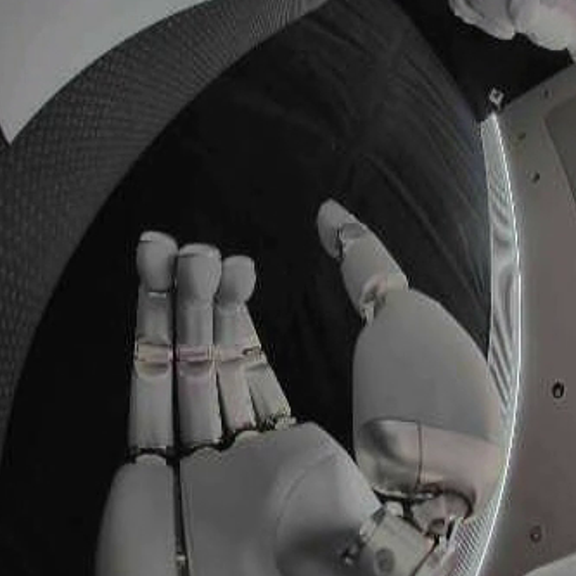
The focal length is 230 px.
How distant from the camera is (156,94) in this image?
8.32 inches

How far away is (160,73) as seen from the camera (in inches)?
7.58

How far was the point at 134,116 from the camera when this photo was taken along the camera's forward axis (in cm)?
19.8

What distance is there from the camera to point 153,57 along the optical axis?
0.546ft

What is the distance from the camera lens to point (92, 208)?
20.8 centimetres
